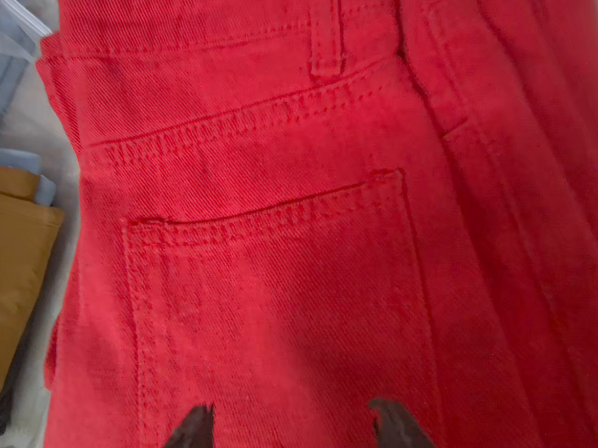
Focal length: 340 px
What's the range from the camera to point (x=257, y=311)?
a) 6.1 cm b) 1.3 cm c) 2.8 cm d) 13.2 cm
d
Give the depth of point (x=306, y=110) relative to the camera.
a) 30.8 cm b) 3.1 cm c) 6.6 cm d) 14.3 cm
d
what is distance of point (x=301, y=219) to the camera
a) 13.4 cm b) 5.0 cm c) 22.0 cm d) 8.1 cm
a
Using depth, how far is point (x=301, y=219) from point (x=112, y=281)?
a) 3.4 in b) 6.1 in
a
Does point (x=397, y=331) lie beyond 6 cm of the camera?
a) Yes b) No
a
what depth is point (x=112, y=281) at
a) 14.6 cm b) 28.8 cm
a
